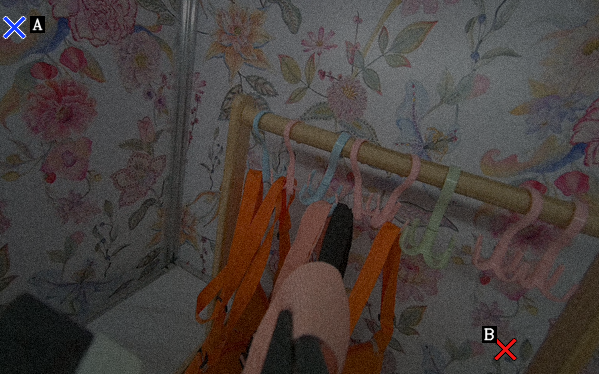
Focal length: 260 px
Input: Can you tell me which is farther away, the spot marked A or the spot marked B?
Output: the spot marked B
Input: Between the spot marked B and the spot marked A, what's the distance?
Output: approx. 112.4 cm
